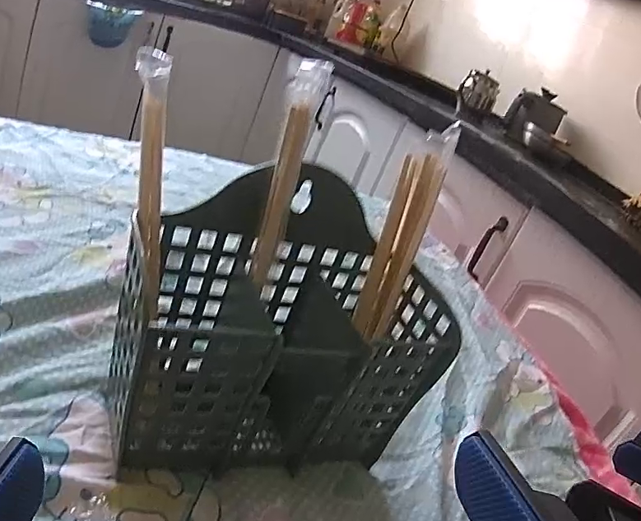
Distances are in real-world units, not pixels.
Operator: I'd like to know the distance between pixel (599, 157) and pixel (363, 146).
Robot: 64.0 centimeters
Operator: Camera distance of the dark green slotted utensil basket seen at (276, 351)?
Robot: 22.3 centimeters
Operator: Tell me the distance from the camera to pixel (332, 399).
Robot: 26.5 centimeters
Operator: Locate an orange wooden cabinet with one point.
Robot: Not in the image
